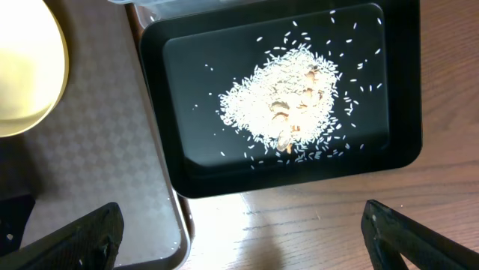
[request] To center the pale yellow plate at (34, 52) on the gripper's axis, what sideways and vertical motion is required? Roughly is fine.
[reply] You'd move 235 mm left and 41 mm up.
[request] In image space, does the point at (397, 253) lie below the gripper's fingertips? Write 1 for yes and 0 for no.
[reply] 1.
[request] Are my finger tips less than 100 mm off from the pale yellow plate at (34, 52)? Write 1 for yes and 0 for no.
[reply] 0
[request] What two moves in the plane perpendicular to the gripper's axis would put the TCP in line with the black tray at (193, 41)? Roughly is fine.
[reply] Correction is 51 mm left and 52 mm up.
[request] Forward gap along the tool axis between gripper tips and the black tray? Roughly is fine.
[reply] Something like 219 mm.
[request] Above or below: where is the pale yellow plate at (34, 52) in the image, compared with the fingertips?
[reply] In the image, the pale yellow plate at (34, 52) is above the fingertips.
